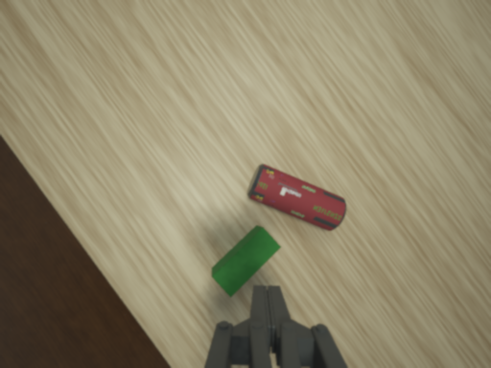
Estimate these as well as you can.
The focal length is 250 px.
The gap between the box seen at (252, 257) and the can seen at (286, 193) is 3 cm.
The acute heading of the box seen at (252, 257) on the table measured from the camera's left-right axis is 43°.
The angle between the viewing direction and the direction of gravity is 10°.
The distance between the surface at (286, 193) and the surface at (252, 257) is 9 cm.
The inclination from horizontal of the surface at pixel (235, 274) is 0°.
